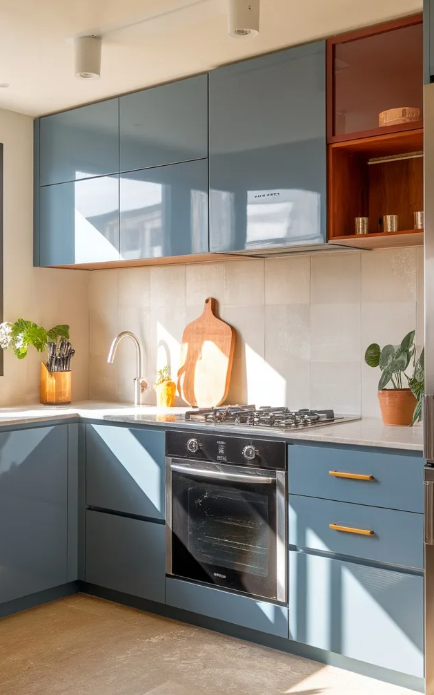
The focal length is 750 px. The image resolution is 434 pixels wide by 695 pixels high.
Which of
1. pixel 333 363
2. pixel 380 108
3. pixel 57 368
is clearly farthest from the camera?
pixel 57 368

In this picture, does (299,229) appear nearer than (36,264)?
Yes

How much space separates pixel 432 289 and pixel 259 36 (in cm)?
131

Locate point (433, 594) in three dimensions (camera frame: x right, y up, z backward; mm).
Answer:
(707, -806, -2472)

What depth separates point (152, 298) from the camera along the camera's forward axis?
4143mm

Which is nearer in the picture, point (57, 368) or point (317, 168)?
point (317, 168)

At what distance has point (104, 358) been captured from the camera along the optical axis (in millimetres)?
4386

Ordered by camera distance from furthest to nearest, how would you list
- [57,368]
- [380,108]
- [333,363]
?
[57,368], [333,363], [380,108]

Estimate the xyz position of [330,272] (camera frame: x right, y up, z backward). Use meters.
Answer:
(0.52, 0.34, -3.48)

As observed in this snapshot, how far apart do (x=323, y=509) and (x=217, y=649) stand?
755 millimetres

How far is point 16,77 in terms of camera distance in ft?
11.5

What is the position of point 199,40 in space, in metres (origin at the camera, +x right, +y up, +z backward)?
(-0.07, 1.24, -3.04)

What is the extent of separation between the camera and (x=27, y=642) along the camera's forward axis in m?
3.07

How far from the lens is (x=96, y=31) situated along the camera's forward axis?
2.95 meters

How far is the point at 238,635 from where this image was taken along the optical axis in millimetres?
3118

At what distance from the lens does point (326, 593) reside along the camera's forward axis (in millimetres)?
2791

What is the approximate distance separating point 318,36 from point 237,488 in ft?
6.06

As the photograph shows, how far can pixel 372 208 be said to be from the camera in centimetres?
328

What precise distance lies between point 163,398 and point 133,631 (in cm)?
120

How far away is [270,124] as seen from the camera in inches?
125

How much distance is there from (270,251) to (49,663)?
196cm

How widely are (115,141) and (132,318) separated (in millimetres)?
991

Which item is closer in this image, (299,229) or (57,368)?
(299,229)
